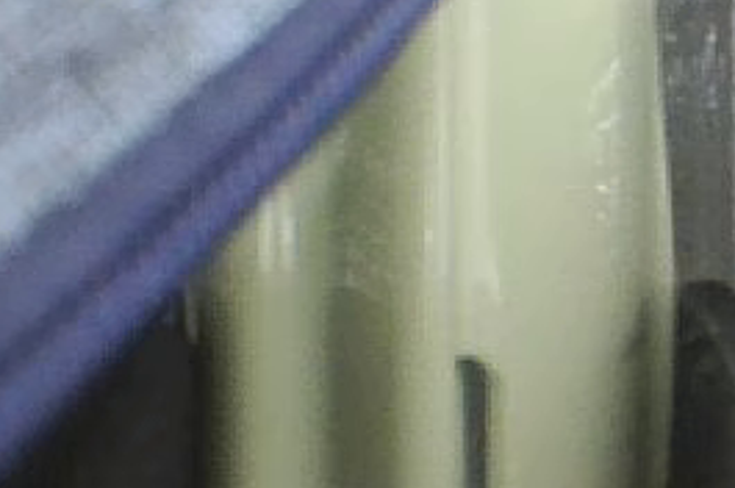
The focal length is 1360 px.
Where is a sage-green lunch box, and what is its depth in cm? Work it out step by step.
Position in the image: (434, 392)
Opposite edges: (209, 358), (670, 370)
Size in pixels = √((670 − 209)² + (370 − 358)²) = 461 px
Actual size ≈ 3.5 cm
Depth = focal length × actual size / size in pixels = 1360 × 3.5 / 461 = 10.3 cm
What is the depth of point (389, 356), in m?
0.096
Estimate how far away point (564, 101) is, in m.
0.099
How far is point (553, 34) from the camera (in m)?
0.098
